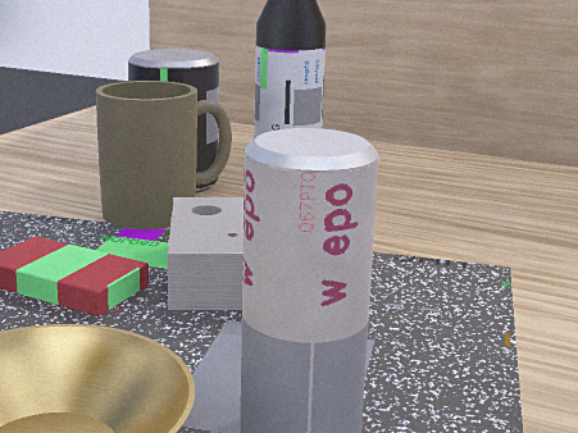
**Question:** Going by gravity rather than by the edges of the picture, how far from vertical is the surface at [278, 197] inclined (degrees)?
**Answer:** 0

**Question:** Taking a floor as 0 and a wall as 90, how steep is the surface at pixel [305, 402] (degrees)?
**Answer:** 90

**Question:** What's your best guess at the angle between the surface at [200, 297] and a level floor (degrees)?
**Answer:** 90

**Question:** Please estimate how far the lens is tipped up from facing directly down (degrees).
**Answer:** 70

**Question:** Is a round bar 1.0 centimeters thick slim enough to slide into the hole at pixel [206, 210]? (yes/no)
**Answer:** Yes

